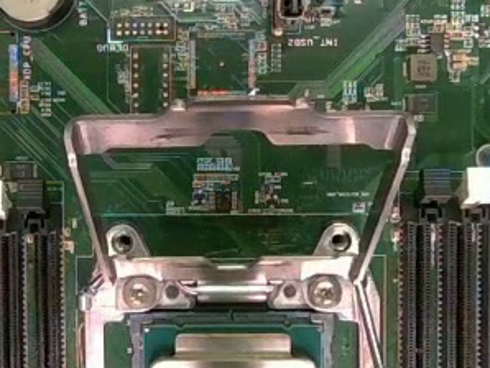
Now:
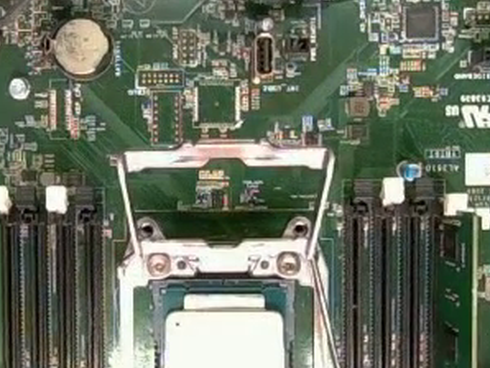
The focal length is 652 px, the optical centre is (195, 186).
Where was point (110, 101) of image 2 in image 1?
[73, 60]
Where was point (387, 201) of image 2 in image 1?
[470, 200]
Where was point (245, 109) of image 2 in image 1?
[262, 71]
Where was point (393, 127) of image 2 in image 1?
[471, 97]
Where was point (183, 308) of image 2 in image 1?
[174, 352]
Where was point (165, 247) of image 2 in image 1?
[148, 266]
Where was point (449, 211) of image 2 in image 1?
out of view
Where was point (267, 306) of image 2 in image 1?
[293, 350]
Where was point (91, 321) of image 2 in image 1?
out of view
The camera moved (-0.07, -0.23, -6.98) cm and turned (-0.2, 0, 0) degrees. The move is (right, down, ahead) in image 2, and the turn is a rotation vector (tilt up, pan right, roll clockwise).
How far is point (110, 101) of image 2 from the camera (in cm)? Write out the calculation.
Same point in image 1: (73, 60)
Lens distortion: small
Without the rotation = (73, 60) rotated by (0.2, 0, 0) degrees = (73, 58)
Disparity in y = 58 − 101 = -43 px
Pixels from centre = 58 − 186 = -128 px
Depth = (focal length × move down − pixels from centre × move ahead) / disparity = (652 × (-0.23) − (-128) × (-6.98)) / (-43) = (-149.96 − 893.44) / (-43) = -1043.4 / (-43) = 24.3 cm
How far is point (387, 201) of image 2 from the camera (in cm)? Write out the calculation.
Same point in image 1: (470, 200)
Lens distortion: small
Without the rotation = (470, 200) rotated by (0.2, 0, 0) degrees = (470, 198)
Disparity in x = 470 − 387 = 83 px
Pixels from centre = 470 − 195 = 275 px
Depth = (focal length × move right − pixels from centre × move ahead) / disparity = (652 × (-0.07) − 275 × (-6.98)) / 83 = (-45.64 − (-1919.5)) / 83 = 1873.86 / 83 = 22.6 cm
